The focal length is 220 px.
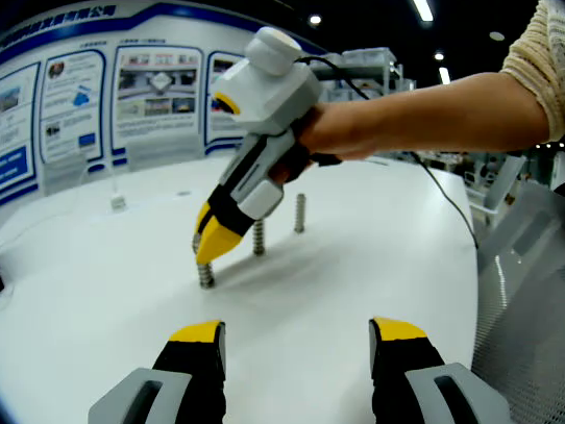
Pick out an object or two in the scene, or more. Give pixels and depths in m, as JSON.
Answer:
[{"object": "spring", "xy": [259, 237], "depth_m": 0.260}]

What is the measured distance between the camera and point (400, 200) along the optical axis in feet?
1.690

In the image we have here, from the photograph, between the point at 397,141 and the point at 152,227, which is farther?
the point at 152,227

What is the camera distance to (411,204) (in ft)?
1.611

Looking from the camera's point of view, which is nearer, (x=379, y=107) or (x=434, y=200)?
(x=379, y=107)

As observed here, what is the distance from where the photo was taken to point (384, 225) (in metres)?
0.362

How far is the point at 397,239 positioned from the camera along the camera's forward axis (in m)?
0.313

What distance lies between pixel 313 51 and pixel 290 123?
3.601 m

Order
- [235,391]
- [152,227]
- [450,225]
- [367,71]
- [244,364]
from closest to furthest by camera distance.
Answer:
[235,391], [244,364], [152,227], [450,225], [367,71]

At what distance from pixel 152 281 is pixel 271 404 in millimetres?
177

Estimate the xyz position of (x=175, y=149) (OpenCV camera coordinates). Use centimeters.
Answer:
(-54.9, -32.2, 100.9)

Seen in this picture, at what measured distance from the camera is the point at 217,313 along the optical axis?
0.176 metres

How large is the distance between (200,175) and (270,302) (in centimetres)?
63.0

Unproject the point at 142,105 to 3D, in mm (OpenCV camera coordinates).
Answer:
(-1316, -997, 1586)

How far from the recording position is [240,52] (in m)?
2.058

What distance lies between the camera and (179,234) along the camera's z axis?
31.0 cm

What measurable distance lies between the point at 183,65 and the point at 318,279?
7.815 feet

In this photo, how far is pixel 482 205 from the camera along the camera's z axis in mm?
970
